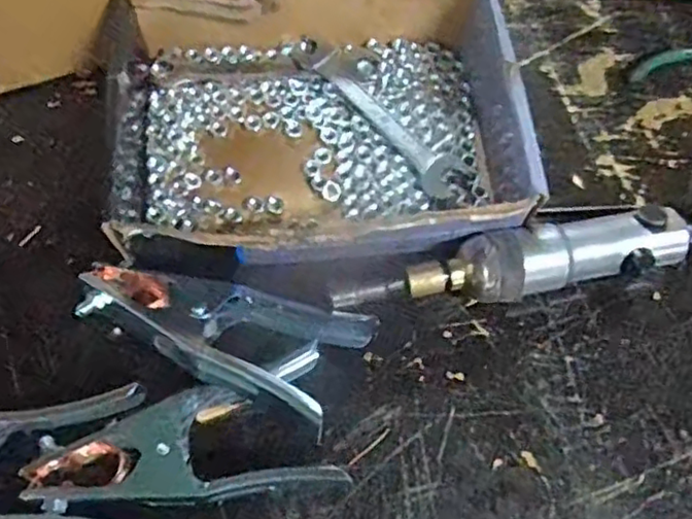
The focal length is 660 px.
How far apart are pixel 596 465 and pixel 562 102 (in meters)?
0.256

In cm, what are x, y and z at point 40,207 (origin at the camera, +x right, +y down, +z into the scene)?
(-19.6, -3.3, 42.6)

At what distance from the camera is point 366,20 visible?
471 mm

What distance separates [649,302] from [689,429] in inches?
3.15

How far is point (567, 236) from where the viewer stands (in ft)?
1.319

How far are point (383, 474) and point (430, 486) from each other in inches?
1.07

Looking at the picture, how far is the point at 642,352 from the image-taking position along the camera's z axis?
1.340 ft

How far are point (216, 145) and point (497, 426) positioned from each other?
254 millimetres

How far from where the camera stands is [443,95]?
0.472 meters

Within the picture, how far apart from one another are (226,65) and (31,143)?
0.141 metres

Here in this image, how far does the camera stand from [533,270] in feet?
1.292

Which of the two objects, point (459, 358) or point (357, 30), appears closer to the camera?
point (459, 358)

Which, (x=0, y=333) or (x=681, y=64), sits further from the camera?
(x=681, y=64)

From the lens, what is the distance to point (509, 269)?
38.4cm

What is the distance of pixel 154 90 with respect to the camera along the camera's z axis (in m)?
0.455

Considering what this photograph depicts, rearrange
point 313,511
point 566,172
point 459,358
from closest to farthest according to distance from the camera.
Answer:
point 313,511
point 459,358
point 566,172

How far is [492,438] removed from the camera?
38.2cm

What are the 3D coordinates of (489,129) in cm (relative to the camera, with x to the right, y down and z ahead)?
(10.1, -9.2, 46.7)

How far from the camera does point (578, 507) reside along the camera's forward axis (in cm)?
37.0

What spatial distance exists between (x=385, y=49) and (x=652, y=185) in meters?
0.210

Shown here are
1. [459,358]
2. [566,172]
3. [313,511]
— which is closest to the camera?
[313,511]

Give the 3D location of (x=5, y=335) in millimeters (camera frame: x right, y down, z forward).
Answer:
(-201, 45, 393)

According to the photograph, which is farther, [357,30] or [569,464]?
[357,30]
